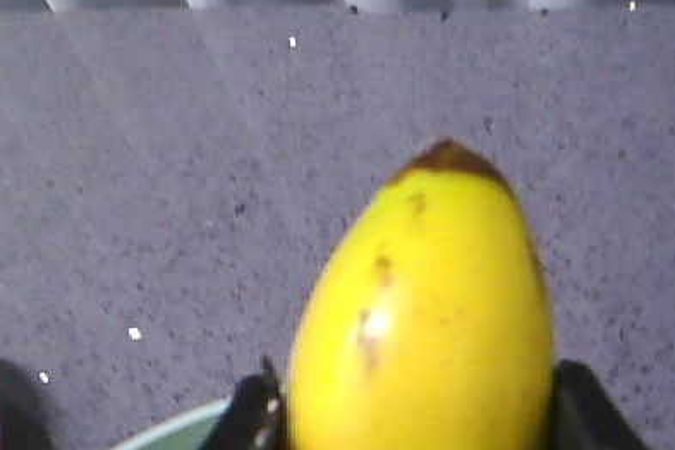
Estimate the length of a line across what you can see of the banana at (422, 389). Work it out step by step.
Physical span ≈ 3.2 cm
Edges: (289, 379), (548, 399)
Apparent span = √((548 - 289)² + (399 - 379)²) = 260 px
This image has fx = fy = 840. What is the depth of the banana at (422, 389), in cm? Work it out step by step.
Depth = focal length × physical span / apparent span = 840 × 3.2 / 260 = 10.3 cm
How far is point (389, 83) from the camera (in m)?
0.493
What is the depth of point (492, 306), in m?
0.101
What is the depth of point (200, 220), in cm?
44.0
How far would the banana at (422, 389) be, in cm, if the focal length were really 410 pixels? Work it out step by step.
Depth = focal length × physical span / apparent span = 410 × 3.2 / 260 = 5.0 cm
